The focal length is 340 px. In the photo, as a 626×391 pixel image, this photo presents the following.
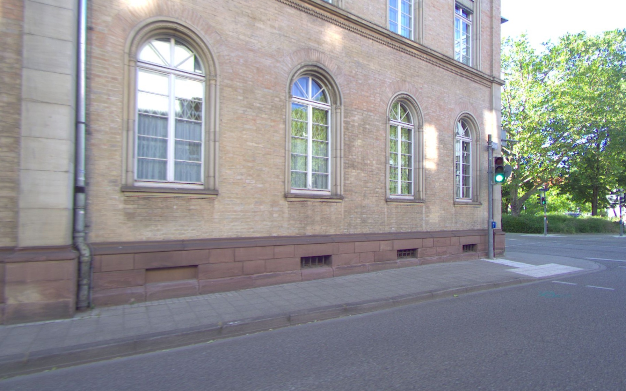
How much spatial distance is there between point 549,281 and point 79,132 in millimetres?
9723

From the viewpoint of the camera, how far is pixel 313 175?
818 centimetres

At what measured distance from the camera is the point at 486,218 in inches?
442

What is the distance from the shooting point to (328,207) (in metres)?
7.87

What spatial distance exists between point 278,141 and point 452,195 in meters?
6.22

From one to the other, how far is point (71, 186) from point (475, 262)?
32.2 ft

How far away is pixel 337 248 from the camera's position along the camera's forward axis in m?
7.83

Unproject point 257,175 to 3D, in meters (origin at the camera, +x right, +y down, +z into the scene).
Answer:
(-1.10, -0.38, 6.85)

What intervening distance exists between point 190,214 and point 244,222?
103 cm

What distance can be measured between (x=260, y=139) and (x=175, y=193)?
1.95 metres

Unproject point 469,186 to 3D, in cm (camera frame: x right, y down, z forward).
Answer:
(531, -30, 1156)

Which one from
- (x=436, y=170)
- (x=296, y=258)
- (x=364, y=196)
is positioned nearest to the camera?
(x=296, y=258)

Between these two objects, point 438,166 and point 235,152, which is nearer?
point 235,152

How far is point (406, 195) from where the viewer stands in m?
9.68

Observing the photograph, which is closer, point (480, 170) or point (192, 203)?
point (192, 203)

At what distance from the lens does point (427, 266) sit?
8829mm

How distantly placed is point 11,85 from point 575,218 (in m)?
34.8

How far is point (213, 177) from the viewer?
6.37m

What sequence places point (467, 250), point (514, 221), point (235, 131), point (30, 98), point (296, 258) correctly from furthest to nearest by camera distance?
point (514, 221) → point (467, 250) → point (296, 258) → point (235, 131) → point (30, 98)

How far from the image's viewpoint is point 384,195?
8.89 meters

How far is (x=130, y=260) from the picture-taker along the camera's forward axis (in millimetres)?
5494

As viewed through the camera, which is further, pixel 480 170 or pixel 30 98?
pixel 480 170

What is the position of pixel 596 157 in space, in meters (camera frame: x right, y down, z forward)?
(24.58, -3.14, 29.32)
